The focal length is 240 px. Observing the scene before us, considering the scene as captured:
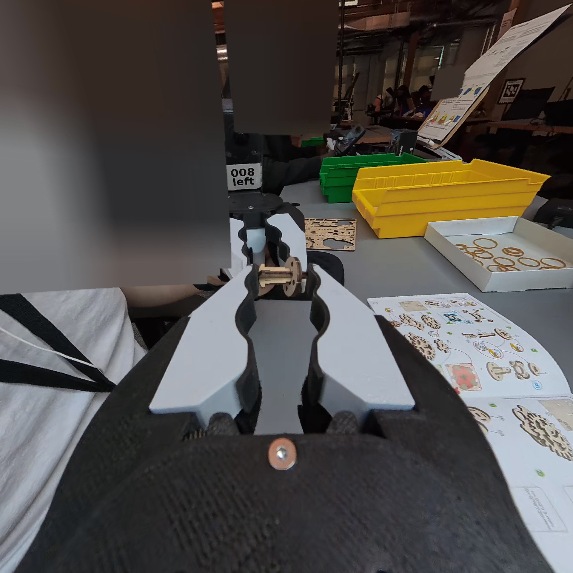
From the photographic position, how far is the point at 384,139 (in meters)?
1.560

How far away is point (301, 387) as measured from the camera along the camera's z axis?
0.245 meters

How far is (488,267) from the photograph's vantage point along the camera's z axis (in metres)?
0.386

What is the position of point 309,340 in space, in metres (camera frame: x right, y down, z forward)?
(0.029, 0.066, 0.295)

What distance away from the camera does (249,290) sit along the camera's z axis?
0.357ft

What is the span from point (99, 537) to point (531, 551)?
7.3cm

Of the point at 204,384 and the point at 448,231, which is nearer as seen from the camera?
the point at 204,384

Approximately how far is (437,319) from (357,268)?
15.8cm

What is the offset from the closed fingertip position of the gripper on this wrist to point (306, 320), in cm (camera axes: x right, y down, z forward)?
(2.8, 5.9, 17.0)

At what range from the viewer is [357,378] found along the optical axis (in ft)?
0.230

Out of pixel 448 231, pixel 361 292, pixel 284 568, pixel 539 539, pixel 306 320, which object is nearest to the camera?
pixel 284 568

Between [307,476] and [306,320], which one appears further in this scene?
[306,320]

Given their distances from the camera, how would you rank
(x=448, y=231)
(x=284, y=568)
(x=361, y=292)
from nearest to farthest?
1. (x=284, y=568)
2. (x=361, y=292)
3. (x=448, y=231)

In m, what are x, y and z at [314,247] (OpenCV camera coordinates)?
(0.056, -0.078, 0.485)

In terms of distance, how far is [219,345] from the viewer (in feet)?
0.265

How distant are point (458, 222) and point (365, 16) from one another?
6.997 meters

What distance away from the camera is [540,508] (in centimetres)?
15.8

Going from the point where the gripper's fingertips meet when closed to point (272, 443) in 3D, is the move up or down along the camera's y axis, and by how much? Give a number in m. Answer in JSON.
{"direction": "down", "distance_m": 0.047}

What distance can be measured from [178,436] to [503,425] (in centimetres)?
26.0

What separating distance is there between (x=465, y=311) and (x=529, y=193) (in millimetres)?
323

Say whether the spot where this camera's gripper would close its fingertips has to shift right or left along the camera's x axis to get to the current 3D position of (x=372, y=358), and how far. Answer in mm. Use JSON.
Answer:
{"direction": "right", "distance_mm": 29}

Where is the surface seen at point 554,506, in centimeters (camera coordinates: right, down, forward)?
(17.6, 14.5, 15.8)

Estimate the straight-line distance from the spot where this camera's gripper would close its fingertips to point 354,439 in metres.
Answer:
0.112

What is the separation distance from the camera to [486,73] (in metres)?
0.887

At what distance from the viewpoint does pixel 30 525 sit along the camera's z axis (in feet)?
0.550

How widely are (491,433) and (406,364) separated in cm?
19.9
